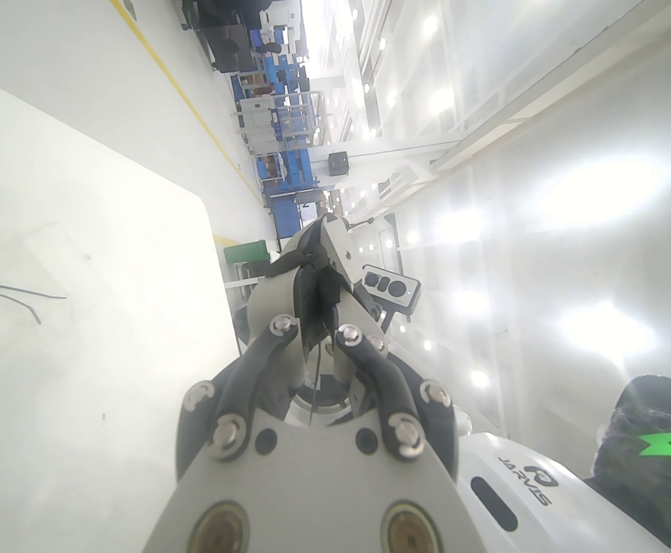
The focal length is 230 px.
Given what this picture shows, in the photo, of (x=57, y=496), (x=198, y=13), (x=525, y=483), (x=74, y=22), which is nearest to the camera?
(x=57, y=496)

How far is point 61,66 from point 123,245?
58.15 inches

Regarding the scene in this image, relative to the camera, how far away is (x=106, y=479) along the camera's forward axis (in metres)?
0.279

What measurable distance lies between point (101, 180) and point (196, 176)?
8.050 feet

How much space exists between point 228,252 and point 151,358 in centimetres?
261.0

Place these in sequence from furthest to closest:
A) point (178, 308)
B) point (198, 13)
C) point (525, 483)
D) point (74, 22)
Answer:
1. point (198, 13)
2. point (74, 22)
3. point (178, 308)
4. point (525, 483)

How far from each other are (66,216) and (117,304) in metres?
0.130

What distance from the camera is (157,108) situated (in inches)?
74.05

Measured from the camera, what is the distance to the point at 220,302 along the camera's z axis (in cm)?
74.1

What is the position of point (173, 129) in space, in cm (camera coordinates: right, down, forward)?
(-133.2, -129.9, 209.2)

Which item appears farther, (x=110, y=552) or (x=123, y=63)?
(x=123, y=63)

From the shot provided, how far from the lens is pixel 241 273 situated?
2.963 m

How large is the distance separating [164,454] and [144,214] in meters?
0.421

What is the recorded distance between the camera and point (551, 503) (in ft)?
0.977

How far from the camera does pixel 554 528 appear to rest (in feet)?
0.907

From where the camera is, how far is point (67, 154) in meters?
0.313

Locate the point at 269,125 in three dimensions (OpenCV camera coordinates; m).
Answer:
(-1.144, -3.182, 4.998)

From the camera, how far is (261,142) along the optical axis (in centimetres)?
513.3

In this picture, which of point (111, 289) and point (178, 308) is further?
point (178, 308)

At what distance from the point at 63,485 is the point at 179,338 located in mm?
264

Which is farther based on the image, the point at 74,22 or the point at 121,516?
the point at 74,22

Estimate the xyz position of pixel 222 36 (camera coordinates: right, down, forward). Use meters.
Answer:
(-1.365, -3.233, 3.172)

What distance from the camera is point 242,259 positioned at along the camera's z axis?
9.276 ft
